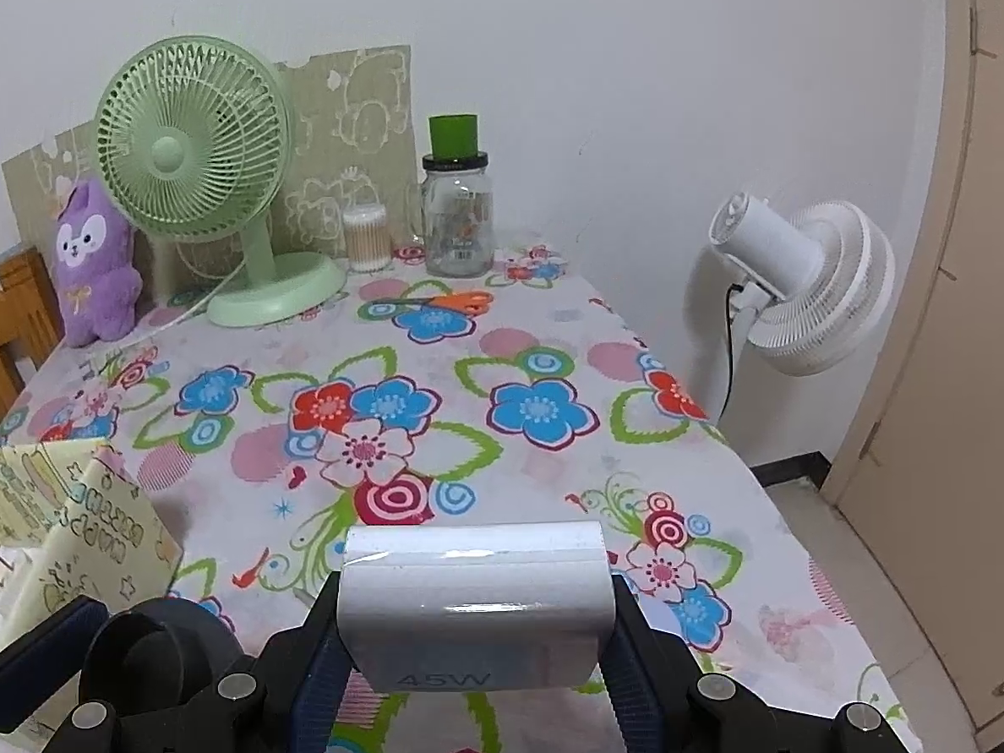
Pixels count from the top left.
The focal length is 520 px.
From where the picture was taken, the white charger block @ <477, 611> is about 10 cm away.
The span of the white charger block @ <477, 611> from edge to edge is 6 cm.
